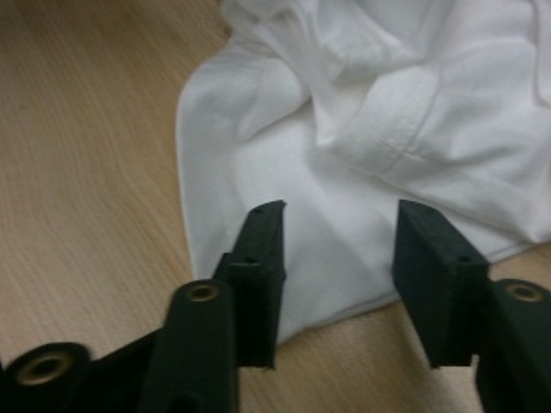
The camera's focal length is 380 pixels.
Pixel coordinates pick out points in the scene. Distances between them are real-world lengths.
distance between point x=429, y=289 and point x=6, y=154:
15cm.
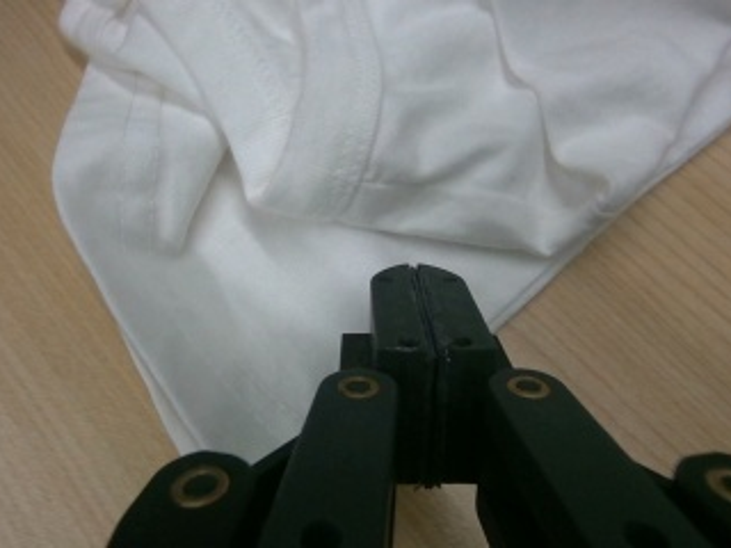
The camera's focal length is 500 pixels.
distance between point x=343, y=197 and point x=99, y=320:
6cm.
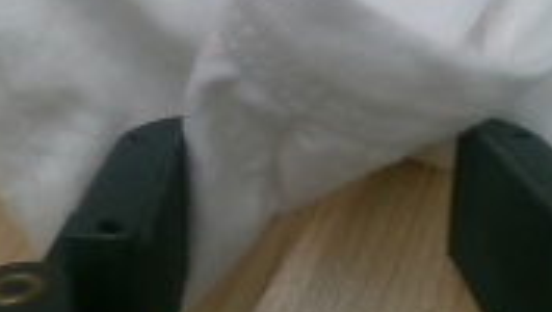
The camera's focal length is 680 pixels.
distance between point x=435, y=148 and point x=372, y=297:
3cm.
